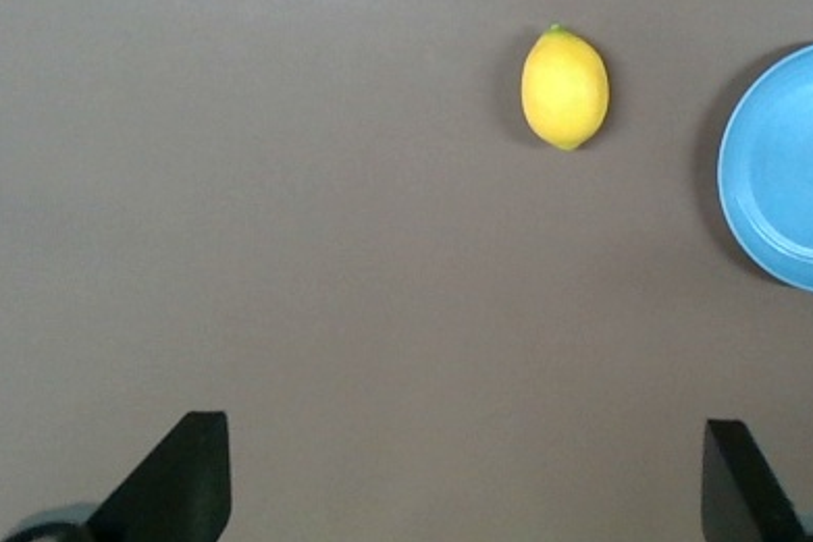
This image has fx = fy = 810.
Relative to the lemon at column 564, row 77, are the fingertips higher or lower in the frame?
Lower
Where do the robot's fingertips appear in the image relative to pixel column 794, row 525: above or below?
Above
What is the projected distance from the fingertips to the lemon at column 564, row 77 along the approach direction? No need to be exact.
Around 0.42 meters
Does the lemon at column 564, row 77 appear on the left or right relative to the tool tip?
Right
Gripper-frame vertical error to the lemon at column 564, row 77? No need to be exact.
Up by 0.08 meters
